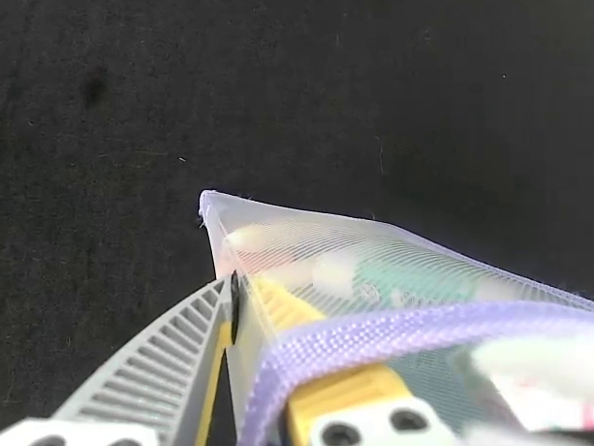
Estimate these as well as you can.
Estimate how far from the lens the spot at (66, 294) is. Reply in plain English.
Around 0.252m.

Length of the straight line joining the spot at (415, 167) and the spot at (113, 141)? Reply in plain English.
The distance is about 0.195m.

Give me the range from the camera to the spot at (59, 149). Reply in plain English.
It's 0.250m away.

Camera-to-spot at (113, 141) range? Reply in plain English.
0.257m.

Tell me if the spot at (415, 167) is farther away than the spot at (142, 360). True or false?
true

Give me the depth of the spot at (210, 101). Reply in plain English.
Approximately 0.270m.

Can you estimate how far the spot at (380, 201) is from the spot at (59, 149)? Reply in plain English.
Estimated: 0.201m.

